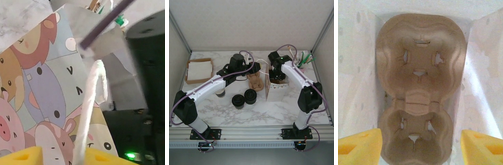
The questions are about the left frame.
**Check the photo: how much farther is the point at [133, 88] than the point at [78, 107]? No need to be exact. Don't use digits.**
nine centimetres

**Check the photo: how much farther is the point at [10, 37] than the point at [131, 54]? No need to be exact. Don't use digits.**
thirty-four centimetres

**Check the photo: how much farther is the point at [9, 36] than the point at [137, 35]? No need to be exact. Don't use digits.**
thirty-five centimetres

**Quick one: depth of the point at [50, 63]? No need to be exact. Don't use digits.**
fourteen centimetres

**How far apart, point to point, are the point at [78, 107] and the point at [137, 35]? No need to be exact. Don't use digits.**
six centimetres

**Kindly provide the distance between the point at [131, 54] and the point at [10, 37]. No need to be exact. Don't use digits.**
forty-one centimetres

